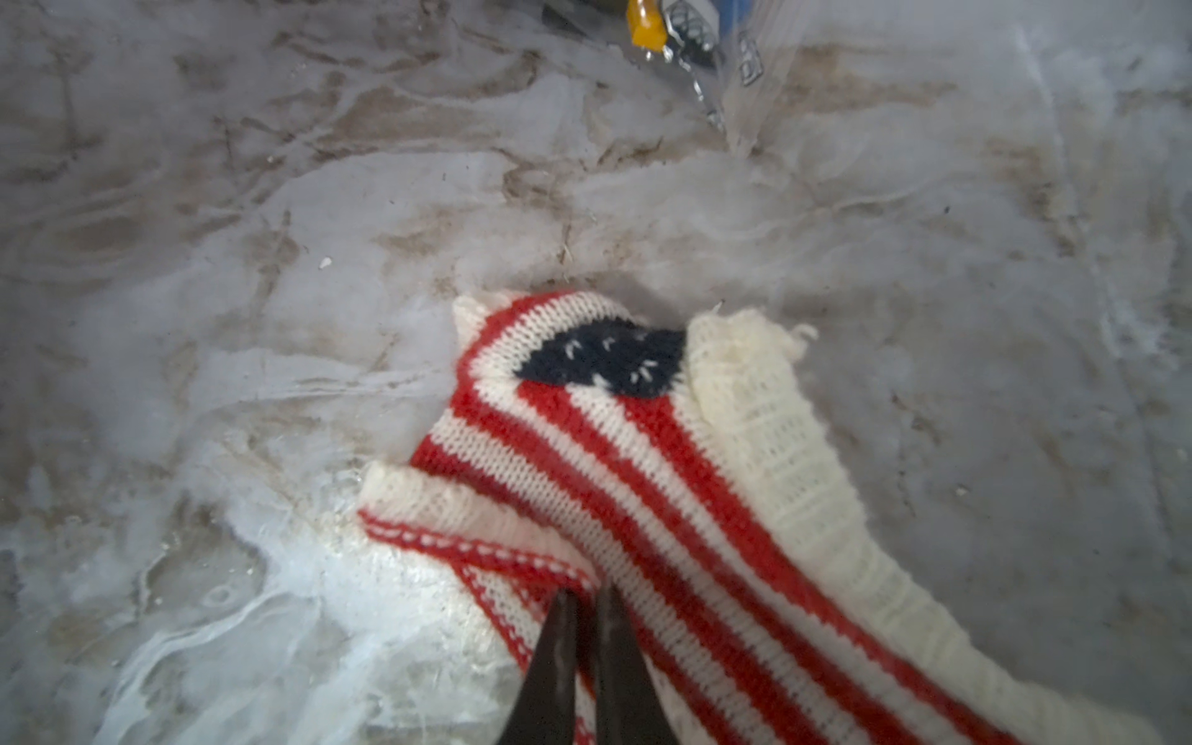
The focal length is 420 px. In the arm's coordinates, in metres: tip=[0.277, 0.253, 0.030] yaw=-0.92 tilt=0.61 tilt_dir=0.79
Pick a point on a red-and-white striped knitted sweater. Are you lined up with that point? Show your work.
Red-and-white striped knitted sweater: pixel (626, 454)
Where the gripper would land if it went straight down: (588, 581)
Offset right in the picture ≈ 0.011 m
Offset up in the picture ≈ 0.032 m
Picture right, in the arm's axes = (cos(yaw), sin(yaw)) = (cos(-0.92), sin(-0.92)) = (0.606, -0.796)
Picture up, in the arm's axes = (-sin(yaw), cos(yaw)) = (0.796, 0.606)
Move = offset right × picture right + offset up × picture up = 0.011 × (0.606, -0.796) + 0.032 × (0.796, 0.606) = (0.032, 0.011) m
Target = tip + move = (0.277, 0.253) + (0.032, 0.011) = (0.309, 0.264) m
Distance to move = √(0.032² + 0.011²) = 0.034 m
Lined up (within 0.02 m)? 0.034 ≥ 0.02, so no
